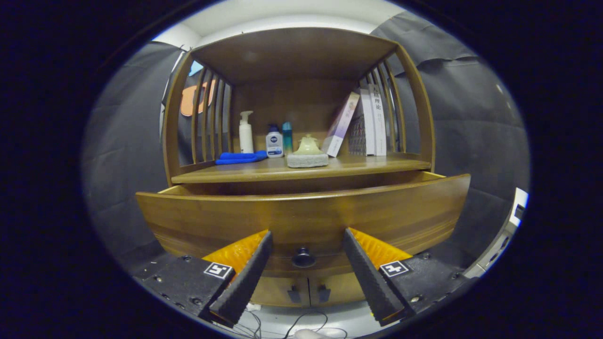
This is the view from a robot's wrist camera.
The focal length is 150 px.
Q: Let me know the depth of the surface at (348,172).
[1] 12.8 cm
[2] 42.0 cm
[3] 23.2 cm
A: 3
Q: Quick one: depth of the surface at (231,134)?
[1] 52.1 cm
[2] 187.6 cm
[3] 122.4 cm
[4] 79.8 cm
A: 1
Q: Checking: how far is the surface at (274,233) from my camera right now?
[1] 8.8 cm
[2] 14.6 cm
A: 2
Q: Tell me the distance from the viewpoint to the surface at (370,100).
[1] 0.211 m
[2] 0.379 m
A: 2
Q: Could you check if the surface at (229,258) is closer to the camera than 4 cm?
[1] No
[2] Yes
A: 1
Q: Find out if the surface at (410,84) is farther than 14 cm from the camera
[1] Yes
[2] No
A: 1
